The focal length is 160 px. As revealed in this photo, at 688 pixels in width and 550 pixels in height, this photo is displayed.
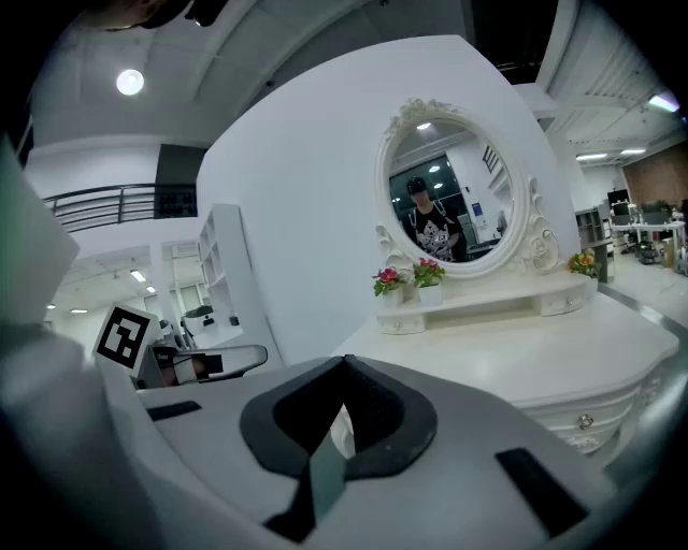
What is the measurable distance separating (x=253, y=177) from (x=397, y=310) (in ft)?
4.820

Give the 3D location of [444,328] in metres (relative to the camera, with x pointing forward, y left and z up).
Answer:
(0.464, -0.322, -0.177)

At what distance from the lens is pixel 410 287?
59.0 cm

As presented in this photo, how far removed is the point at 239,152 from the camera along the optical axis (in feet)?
4.138

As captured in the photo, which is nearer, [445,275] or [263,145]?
[445,275]

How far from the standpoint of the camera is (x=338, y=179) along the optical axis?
714 mm

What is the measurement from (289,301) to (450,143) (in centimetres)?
121.9

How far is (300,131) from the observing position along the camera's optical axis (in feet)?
2.585

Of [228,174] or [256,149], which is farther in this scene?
[228,174]

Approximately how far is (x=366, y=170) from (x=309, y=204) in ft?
1.194

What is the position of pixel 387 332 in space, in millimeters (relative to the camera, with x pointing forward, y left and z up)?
(553, -152, -211)

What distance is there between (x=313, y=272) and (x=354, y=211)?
1.342ft

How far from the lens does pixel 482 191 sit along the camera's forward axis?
418mm

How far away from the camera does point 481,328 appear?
0.383 m

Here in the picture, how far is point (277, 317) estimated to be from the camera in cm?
123.6

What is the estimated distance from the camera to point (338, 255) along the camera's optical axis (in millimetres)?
794

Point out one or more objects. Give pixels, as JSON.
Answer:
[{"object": "drawer knob", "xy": [585, 420]}]

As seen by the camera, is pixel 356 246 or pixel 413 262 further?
pixel 356 246
